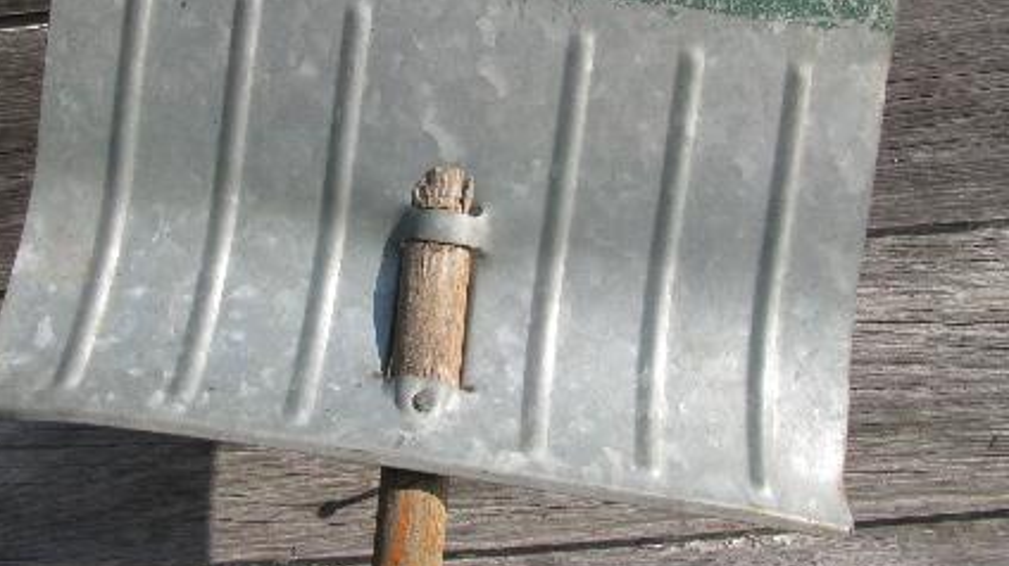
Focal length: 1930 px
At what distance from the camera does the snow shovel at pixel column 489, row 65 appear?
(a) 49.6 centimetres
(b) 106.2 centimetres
b
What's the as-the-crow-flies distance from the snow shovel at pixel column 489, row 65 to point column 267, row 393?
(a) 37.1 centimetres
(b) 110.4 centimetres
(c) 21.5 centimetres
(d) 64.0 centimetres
c
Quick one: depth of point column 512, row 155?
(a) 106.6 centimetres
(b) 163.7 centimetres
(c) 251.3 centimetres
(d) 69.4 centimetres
a
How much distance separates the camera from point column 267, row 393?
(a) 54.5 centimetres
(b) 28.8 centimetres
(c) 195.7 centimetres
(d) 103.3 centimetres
d
